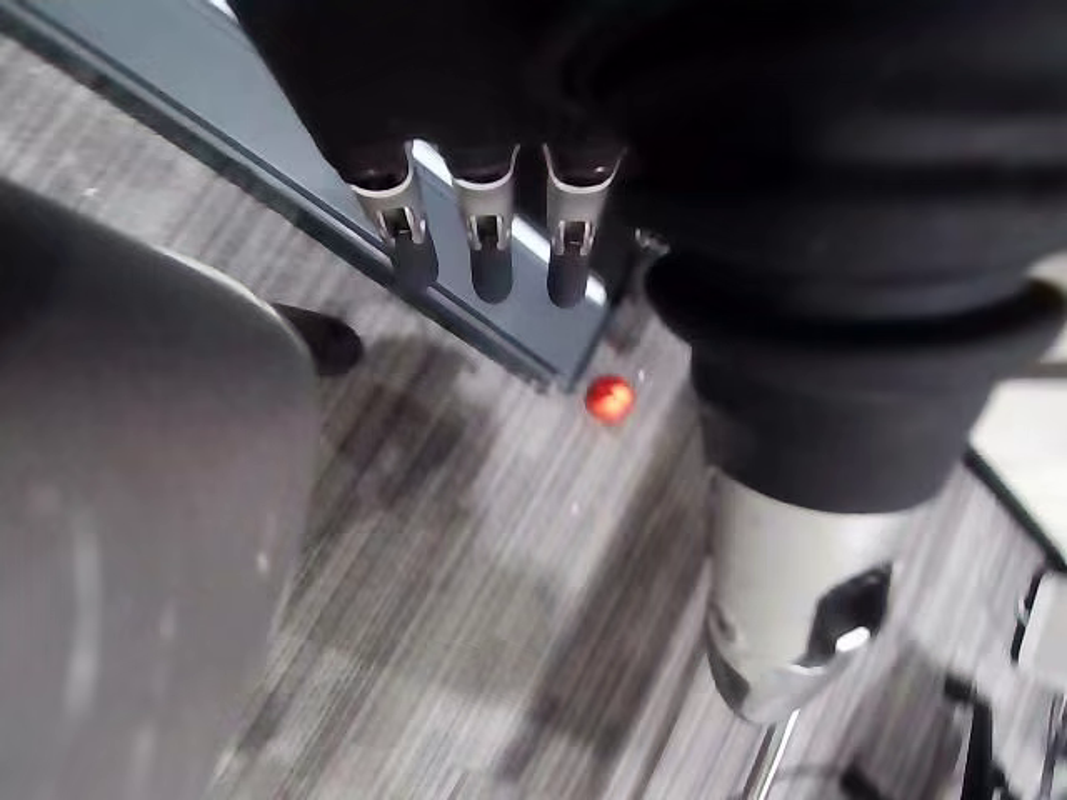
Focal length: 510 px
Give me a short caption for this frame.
Robot hand above a round red-orange object
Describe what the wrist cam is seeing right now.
The camera looks down past dark robot fingers with light-colored joints at a streaky grey floor. A small, shiny, round red-orange object sits near the corner of a flat blue-grey surface with a dark edge. A blurry grey rounded shape fills the left side, and a thick black and off-white part of the hand is on the right.
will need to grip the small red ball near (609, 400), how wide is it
6.1cm
